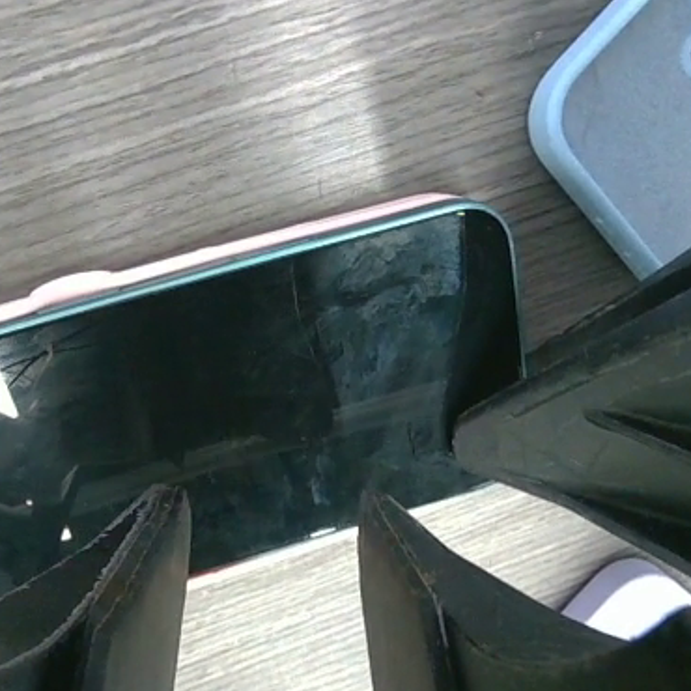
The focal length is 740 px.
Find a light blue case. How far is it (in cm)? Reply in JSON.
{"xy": [662, 129], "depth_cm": 17.3}
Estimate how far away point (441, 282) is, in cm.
16.3
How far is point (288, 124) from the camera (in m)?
0.158
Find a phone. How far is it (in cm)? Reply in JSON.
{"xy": [279, 372], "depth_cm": 16.4}
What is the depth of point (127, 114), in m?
0.150
